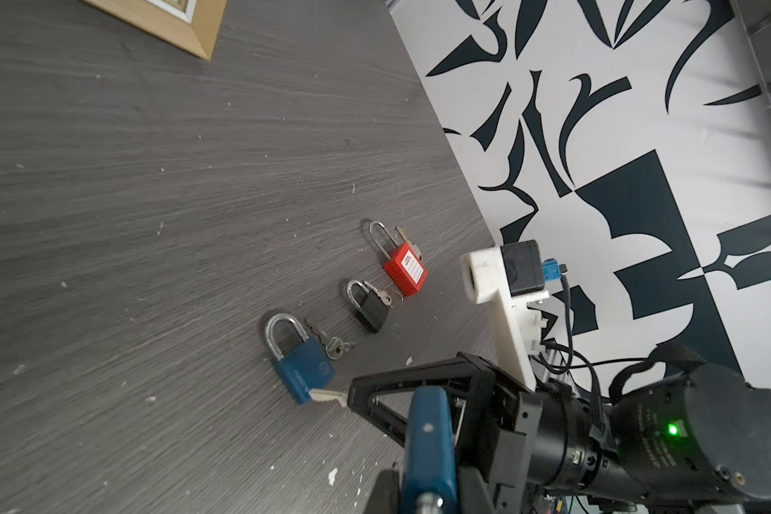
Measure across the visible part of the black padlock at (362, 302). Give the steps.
Real size ≈ 4.5 cm
Edge pixels: (347, 294), (387, 316)
Size in pixels = sqrt((387 - 347)^2 + (316 - 294)^2) = 46 px
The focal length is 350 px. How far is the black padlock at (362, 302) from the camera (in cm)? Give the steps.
Depth = focal length * real size / size in pixels = 350 * 4.5 / 46 = 34.2 cm
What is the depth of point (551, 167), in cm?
65.2
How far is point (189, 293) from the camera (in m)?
0.226
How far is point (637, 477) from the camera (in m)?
0.191
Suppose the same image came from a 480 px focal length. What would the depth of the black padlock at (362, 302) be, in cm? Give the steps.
Depth = focal length * real size / size in pixels = 480 * 4.5 / 46 = 47.0 cm
